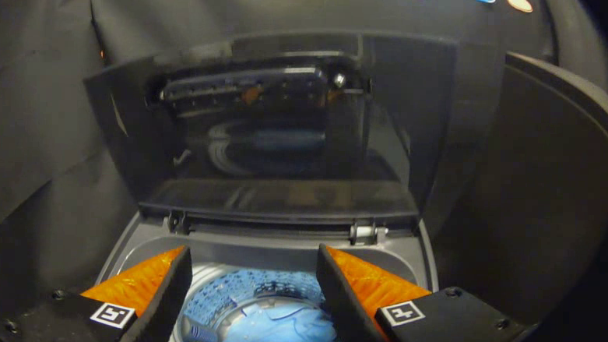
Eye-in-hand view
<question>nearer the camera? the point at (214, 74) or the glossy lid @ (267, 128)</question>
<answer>The point at (214, 74)</answer>
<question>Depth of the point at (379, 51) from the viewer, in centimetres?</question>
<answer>16.7 centimetres</answer>
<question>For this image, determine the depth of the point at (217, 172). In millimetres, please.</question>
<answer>252 millimetres</answer>
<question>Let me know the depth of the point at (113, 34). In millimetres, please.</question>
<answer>437 millimetres</answer>
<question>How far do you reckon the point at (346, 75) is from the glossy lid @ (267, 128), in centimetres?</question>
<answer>8.5 centimetres</answer>
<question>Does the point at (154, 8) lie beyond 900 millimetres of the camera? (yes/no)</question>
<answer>No</answer>
